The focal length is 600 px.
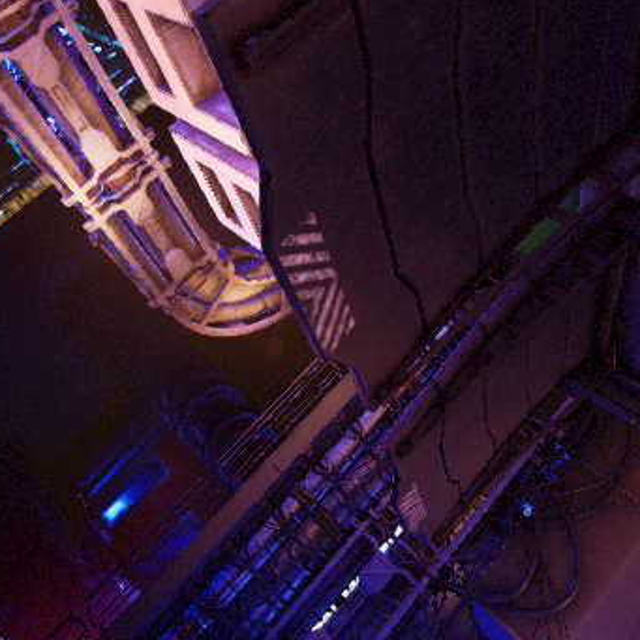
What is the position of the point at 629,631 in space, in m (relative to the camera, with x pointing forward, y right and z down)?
(20.91, 9.12, 9.12)

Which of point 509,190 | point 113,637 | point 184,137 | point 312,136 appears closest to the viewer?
point 312,136

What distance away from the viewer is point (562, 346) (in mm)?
9382

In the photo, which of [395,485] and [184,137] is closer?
[395,485]

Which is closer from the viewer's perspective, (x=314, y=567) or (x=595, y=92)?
(x=595, y=92)

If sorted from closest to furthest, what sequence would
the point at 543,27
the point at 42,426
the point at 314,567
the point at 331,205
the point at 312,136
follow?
1. the point at 312,136
2. the point at 331,205
3. the point at 543,27
4. the point at 314,567
5. the point at 42,426

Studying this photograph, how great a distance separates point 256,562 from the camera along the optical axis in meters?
19.0

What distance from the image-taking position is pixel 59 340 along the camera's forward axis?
72137 mm

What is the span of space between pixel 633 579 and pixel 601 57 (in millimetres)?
19882

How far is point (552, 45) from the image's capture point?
15.0ft

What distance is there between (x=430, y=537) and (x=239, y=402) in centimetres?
5619

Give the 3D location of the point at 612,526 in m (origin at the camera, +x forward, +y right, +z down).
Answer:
(21.44, 9.09, 6.30)

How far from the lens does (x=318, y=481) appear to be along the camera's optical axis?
19.7 m

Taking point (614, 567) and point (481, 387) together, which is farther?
point (614, 567)

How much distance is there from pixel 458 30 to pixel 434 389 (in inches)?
154

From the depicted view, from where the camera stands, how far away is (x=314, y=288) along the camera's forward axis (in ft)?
12.9

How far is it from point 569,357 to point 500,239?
4.81m

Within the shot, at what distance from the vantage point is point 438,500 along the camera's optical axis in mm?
8917

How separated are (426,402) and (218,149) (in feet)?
24.5

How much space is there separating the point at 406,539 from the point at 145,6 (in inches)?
655

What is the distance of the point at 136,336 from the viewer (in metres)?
70.7

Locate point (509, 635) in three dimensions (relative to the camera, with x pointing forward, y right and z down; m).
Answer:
(20.65, 5.56, 9.34)

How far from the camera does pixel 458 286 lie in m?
5.74
